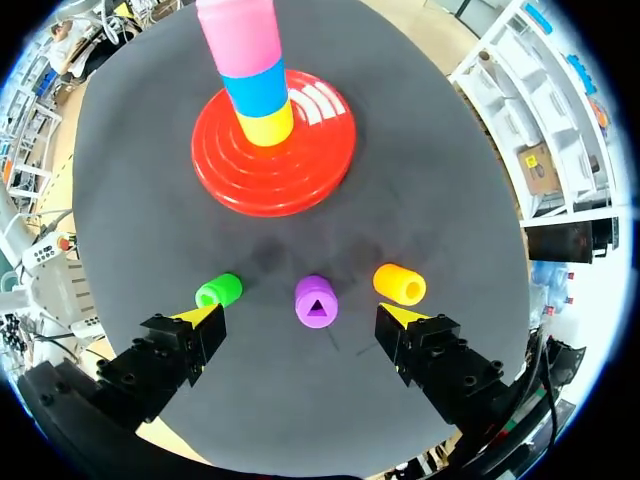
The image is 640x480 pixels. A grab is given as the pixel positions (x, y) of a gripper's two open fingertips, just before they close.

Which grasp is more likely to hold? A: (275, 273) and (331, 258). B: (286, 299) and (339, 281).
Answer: B

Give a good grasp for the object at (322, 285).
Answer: [[285, 301], [345, 292]]

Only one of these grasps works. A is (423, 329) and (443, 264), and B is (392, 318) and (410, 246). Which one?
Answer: B

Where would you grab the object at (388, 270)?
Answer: [[384, 307], [406, 257]]

